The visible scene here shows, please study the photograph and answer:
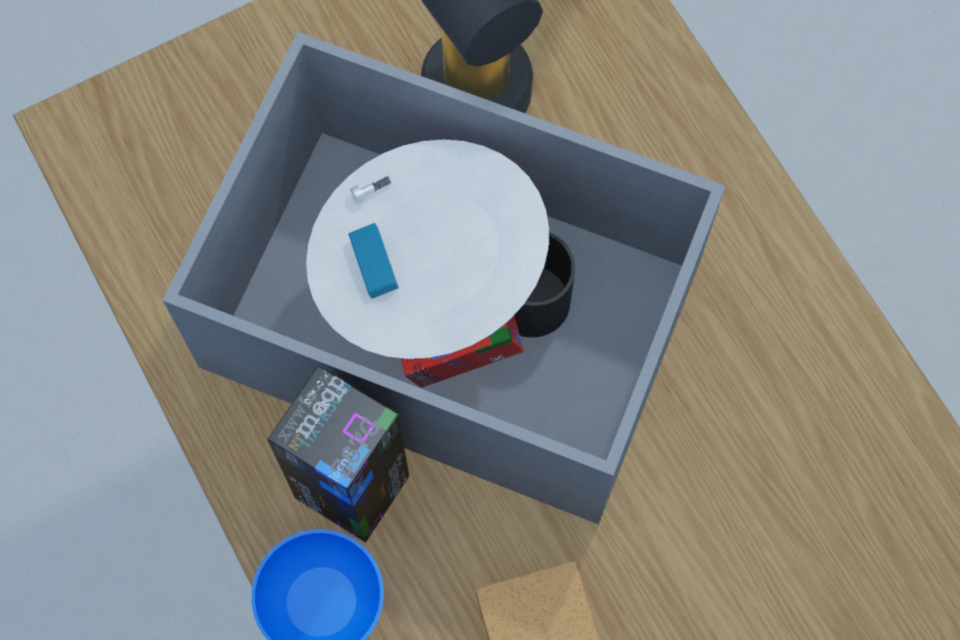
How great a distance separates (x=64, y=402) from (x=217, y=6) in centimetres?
67.3

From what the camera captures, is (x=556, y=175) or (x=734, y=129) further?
(x=734, y=129)

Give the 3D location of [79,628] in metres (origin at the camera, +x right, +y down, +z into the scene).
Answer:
(-0.547, 0.421, 2.213)

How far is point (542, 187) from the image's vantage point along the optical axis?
143.3 cm

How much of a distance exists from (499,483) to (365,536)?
12.4 centimetres

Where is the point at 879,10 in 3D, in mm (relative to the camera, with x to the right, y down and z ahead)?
(624, -484, 2533)

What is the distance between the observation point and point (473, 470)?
1.390 meters

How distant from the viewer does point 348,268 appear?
134.6 cm

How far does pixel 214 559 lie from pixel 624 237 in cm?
101.2

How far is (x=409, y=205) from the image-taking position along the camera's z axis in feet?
4.481

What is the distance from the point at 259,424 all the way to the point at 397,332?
192 millimetres

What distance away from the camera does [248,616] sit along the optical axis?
2.217 m

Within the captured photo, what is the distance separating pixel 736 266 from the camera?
147.2cm

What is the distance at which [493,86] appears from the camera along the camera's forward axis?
1470 mm

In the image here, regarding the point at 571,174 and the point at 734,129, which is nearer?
the point at 571,174

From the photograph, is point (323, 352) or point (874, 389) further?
point (874, 389)

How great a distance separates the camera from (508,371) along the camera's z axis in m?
1.435

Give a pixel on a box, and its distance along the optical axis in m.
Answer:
[341, 453], 1.216 m

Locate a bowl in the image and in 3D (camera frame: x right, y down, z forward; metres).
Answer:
(317, 589), at (-0.137, 0.228, 1.369)
